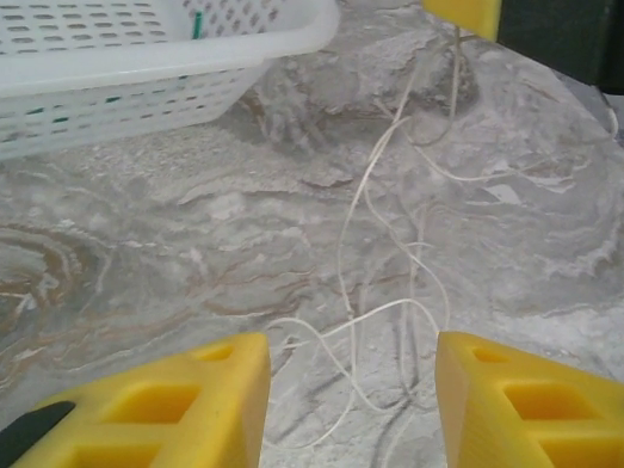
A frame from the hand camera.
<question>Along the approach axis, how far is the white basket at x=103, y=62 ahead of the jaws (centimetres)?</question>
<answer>9.8 centimetres.</answer>
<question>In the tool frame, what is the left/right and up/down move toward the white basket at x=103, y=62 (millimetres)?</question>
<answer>Left: 89 millimetres and up: 39 millimetres.</answer>
